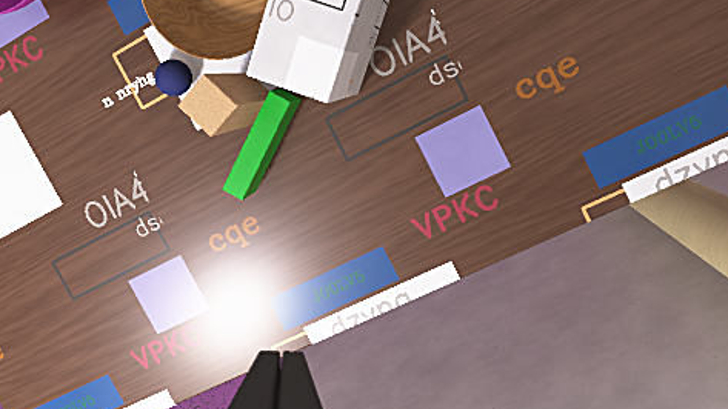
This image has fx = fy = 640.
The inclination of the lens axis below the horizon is 76 degrees.
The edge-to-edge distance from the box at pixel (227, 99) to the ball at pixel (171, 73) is 34 millimetres.
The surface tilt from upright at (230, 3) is 90 degrees.
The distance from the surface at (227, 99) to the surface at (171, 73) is 123 millimetres.
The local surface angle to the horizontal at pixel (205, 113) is 0 degrees.
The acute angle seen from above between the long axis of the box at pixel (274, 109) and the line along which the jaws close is 64 degrees.
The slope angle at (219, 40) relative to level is 56 degrees.
